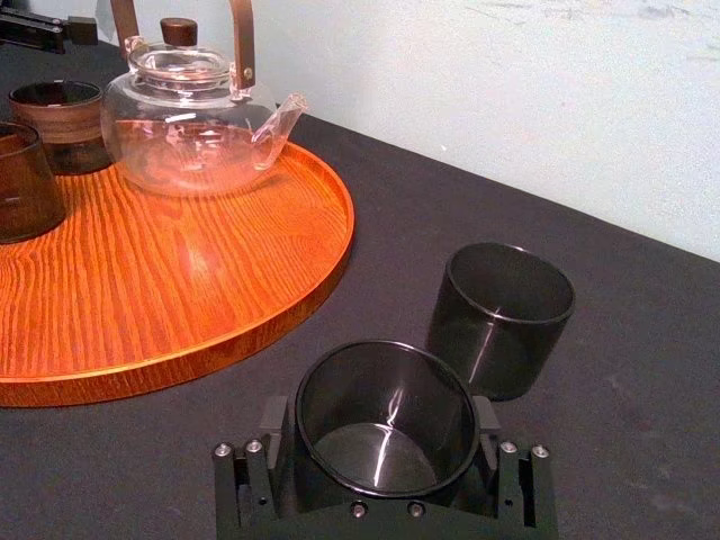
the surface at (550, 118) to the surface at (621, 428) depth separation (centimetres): 18
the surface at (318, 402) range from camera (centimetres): 18
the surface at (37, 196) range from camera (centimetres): 29
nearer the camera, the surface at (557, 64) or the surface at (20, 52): surface at (557, 64)
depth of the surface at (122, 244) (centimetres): 31
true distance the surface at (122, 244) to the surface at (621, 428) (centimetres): 33
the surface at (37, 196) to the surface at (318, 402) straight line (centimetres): 25
